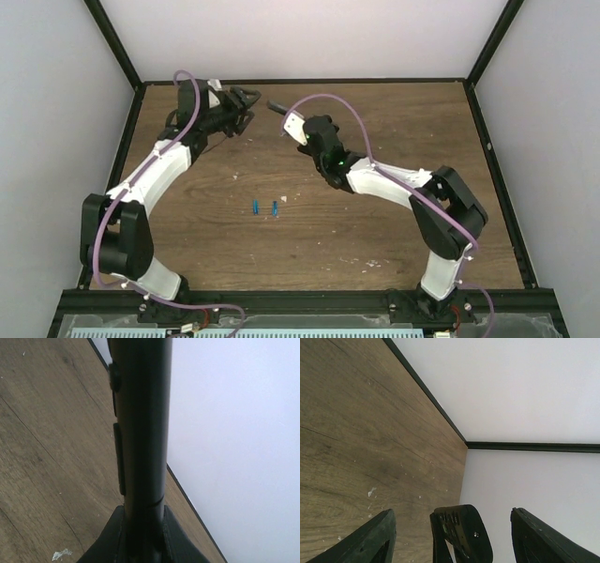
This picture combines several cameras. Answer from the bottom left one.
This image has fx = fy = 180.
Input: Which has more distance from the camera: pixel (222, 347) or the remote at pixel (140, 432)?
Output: Pixel (222, 347)
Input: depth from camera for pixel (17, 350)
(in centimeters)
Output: Around 25.7cm
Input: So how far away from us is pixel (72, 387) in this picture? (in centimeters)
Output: Around 31.2cm
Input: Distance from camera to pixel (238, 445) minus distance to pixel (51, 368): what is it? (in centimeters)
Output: Around 10.9cm
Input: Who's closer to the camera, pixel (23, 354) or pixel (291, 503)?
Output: Pixel (23, 354)
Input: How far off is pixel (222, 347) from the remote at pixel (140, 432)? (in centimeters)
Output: Around 36.0cm
